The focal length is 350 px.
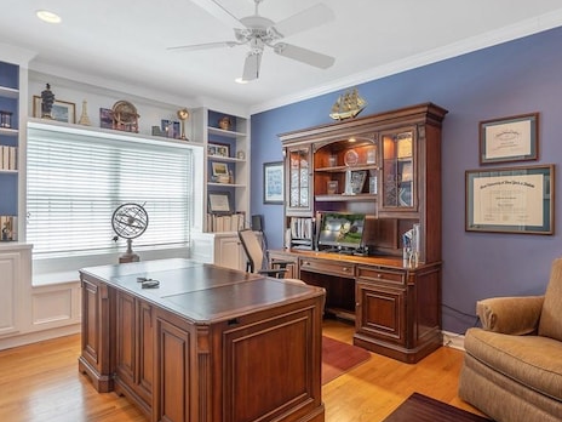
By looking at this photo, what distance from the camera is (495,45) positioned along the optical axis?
113 inches

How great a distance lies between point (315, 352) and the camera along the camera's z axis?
2.05 metres

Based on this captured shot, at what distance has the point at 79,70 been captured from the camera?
155 inches

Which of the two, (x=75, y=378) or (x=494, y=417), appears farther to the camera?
(x=75, y=378)

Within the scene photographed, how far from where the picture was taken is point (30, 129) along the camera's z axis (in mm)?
3845

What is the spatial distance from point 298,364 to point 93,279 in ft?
5.30

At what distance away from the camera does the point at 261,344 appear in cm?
180

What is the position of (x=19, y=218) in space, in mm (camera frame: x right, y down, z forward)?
(-2483, 74, 3523)

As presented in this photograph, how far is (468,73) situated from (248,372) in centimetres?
301

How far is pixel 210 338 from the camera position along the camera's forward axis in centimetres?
158

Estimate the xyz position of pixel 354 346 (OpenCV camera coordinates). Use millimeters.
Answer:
(690, 1255, 3254)

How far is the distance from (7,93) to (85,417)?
10.0ft

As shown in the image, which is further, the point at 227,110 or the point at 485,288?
the point at 227,110

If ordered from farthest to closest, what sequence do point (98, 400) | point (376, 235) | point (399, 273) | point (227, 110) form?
point (227, 110) → point (376, 235) → point (399, 273) → point (98, 400)

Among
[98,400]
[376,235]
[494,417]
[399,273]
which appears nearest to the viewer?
[494,417]

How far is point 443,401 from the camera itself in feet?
7.51

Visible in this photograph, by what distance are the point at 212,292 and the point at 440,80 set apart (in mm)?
2799

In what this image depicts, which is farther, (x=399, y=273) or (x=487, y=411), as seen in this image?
(x=399, y=273)

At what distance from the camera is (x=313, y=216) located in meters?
4.04

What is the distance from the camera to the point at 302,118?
15.1 feet

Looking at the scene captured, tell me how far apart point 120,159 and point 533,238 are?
4484 millimetres

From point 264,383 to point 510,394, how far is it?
4.54 ft

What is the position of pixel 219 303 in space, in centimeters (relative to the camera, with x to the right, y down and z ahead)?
(-31, 47, 183)
